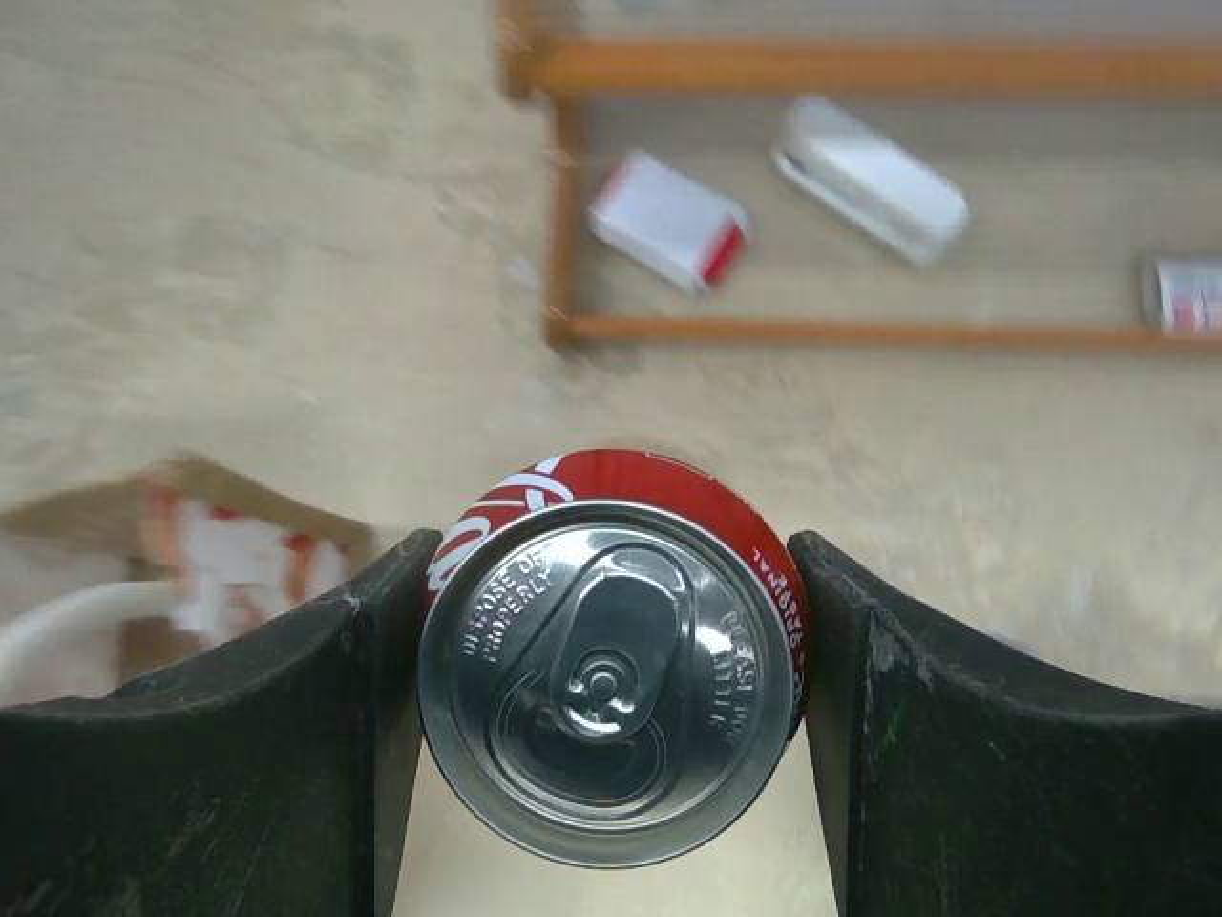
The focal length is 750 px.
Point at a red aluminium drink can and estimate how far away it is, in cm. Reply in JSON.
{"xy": [617, 629], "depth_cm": 10.7}
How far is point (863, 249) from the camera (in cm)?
42.3
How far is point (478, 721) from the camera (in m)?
0.110
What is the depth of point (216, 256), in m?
0.441
